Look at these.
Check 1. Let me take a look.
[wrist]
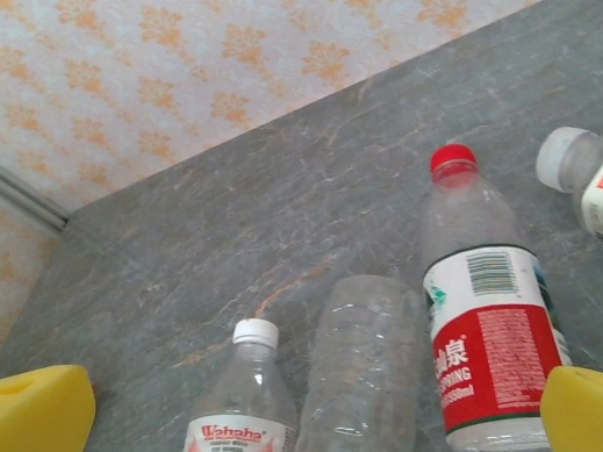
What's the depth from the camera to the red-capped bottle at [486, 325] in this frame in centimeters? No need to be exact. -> 22
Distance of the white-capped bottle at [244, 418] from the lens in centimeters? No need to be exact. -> 27
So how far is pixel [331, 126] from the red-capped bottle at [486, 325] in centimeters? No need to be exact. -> 33
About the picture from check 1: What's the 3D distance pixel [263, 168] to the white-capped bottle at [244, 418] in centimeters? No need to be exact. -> 31
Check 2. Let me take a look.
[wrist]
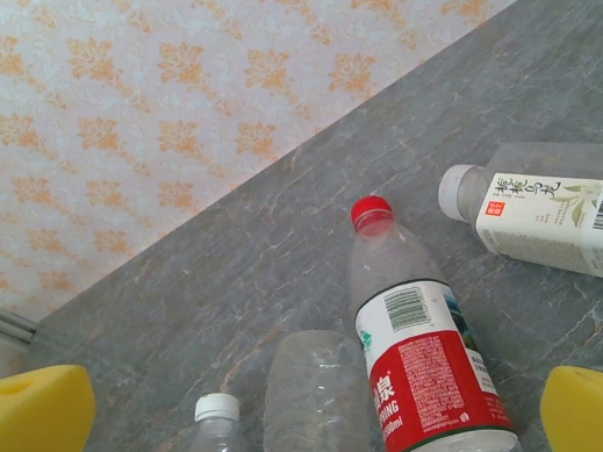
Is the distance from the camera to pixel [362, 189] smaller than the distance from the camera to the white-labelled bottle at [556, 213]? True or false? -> false
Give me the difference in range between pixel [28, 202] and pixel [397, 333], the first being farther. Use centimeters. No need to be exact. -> 37
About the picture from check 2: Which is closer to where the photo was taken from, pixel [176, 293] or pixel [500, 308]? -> pixel [500, 308]
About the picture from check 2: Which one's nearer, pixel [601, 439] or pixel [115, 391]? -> pixel [601, 439]
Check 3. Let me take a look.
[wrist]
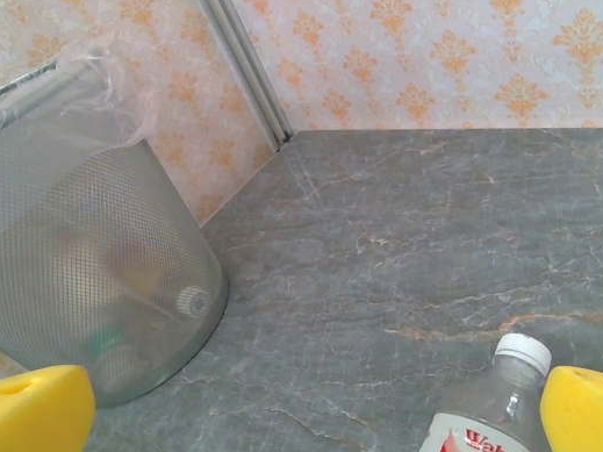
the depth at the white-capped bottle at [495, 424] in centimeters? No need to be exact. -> 24
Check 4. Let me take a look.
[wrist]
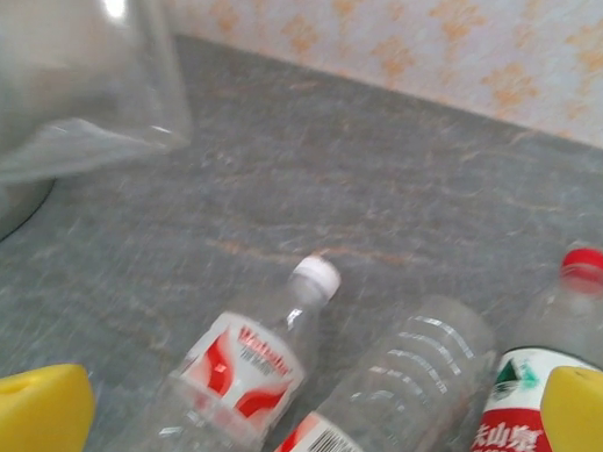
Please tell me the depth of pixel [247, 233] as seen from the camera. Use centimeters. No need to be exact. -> 41
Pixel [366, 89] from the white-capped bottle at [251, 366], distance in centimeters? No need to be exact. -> 42
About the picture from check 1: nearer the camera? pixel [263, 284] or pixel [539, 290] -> pixel [539, 290]
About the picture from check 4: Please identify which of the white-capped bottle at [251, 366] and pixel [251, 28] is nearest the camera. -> white-capped bottle at [251, 366]
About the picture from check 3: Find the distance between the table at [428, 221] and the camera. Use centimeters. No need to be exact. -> 48
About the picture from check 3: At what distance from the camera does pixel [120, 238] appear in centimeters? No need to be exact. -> 39
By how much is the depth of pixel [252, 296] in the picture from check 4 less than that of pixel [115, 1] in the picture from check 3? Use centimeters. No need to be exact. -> 32
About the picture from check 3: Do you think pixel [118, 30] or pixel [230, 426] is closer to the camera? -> pixel [230, 426]
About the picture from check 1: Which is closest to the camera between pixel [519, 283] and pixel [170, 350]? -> pixel [519, 283]
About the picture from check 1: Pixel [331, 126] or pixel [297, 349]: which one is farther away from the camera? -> pixel [331, 126]
